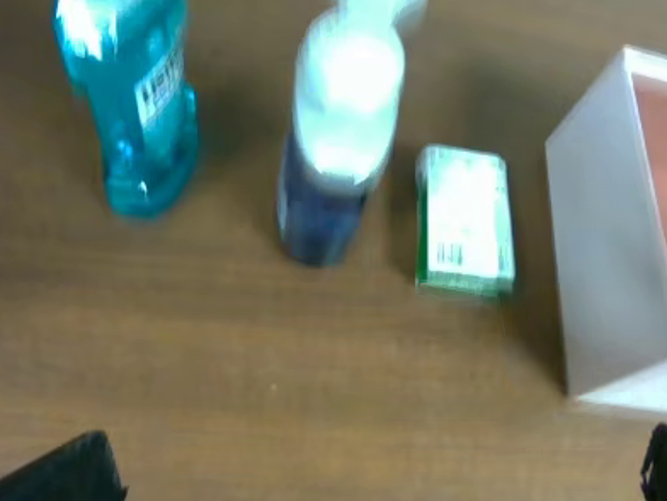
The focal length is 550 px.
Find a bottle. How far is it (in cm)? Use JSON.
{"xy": [347, 84], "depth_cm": 21.2}
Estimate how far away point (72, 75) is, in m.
0.207
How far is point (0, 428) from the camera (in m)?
0.239
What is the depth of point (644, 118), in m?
0.370
